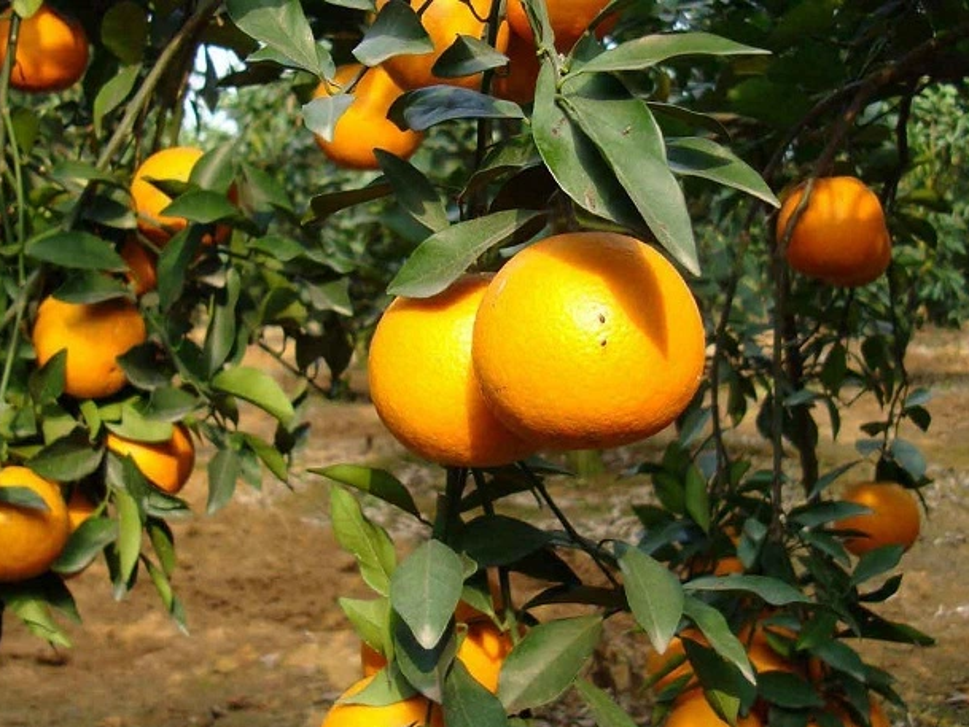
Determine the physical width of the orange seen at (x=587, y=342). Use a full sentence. In reality, the orange seen at (x=587, y=342) is 0.082 meters wide.
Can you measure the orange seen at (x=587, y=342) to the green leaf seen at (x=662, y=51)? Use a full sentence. The distance of the orange seen at (x=587, y=342) from the green leaf seen at (x=662, y=51) is about 0.107 meters.
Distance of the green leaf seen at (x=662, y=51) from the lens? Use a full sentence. In this image, the depth of the green leaf seen at (x=662, y=51) is roughly 0.676 meters.
